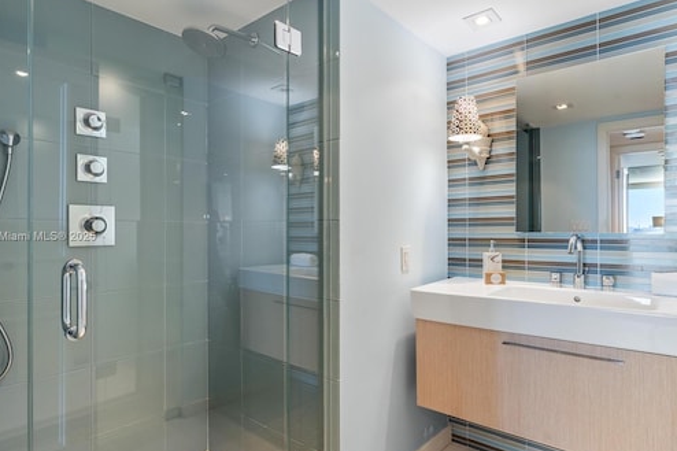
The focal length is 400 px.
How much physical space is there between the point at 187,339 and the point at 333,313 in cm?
74

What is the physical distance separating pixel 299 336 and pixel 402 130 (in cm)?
111

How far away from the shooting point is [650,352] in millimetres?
1340

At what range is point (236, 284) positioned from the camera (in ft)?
6.11

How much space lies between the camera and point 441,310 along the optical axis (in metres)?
1.83

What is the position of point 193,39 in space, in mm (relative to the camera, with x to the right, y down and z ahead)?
(-606, -785, 1770)

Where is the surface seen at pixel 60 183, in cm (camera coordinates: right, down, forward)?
(-102, -15, 156)

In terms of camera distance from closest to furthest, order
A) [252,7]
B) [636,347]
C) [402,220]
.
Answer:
1. [636,347]
2. [252,7]
3. [402,220]

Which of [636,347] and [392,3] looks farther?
[392,3]

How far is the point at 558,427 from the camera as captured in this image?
1.53 metres

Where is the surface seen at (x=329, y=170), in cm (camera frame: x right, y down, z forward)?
(-3, -23, 171)

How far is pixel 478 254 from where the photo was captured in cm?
227

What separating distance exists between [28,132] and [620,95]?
2453 millimetres

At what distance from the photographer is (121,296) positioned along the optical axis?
1800 mm

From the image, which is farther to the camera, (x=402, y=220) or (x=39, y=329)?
(x=402, y=220)

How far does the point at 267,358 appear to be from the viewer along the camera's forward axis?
1.78 metres

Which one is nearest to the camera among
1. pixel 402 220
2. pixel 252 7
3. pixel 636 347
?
pixel 636 347

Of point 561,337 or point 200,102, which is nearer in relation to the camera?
point 561,337

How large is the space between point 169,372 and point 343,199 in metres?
1.15

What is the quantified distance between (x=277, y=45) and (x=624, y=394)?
186 centimetres

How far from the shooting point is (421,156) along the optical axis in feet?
7.15

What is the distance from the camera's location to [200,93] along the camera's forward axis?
1865 mm

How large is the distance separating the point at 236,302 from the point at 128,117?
907 millimetres
